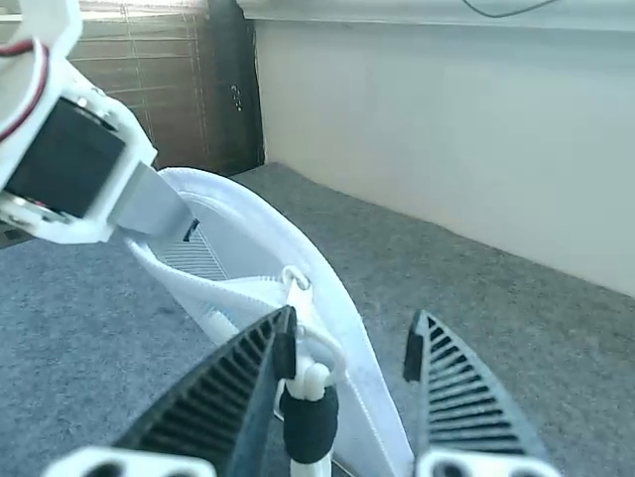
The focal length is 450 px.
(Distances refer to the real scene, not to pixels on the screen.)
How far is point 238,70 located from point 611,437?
2.380ft

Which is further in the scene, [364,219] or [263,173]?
[263,173]

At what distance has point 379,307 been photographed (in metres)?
0.47

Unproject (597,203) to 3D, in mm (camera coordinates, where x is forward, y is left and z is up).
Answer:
(490, -293, 39)

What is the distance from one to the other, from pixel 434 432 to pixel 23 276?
1.811 ft

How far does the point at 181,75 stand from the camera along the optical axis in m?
0.71

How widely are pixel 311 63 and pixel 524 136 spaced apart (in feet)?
1.16

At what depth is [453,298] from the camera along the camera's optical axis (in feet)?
1.57

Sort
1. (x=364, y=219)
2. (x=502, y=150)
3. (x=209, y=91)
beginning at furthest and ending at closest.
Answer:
(x=209, y=91) > (x=364, y=219) > (x=502, y=150)

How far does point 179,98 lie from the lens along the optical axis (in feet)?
2.36

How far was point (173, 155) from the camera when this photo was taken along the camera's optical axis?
74.7 centimetres

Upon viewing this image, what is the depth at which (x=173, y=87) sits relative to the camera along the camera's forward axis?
705mm

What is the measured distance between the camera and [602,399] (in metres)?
0.36

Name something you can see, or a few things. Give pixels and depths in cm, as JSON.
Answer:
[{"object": "dark cabinet", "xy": [233, 89], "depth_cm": 78.3}, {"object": "pale wall", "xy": [446, 130], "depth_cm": 58.4}]

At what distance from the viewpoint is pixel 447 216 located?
2.066ft

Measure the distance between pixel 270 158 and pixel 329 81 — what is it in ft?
0.75

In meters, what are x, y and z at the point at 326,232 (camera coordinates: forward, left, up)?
(0.605, 0.003, 0.009)

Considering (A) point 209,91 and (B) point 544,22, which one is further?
(A) point 209,91
